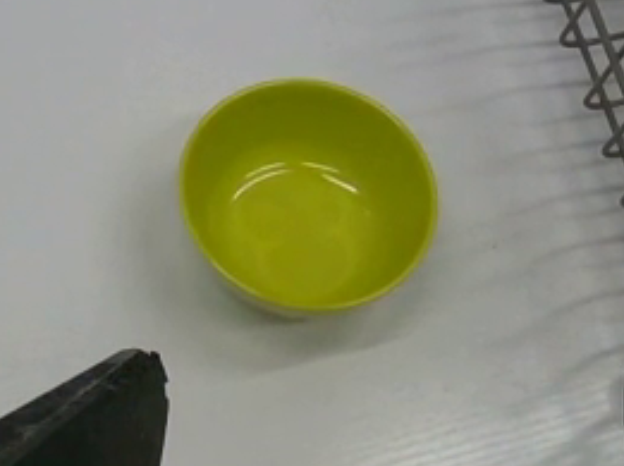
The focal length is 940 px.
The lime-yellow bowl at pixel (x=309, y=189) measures 11.2 cm across.
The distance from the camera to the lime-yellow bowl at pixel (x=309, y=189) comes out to 45.4 cm.
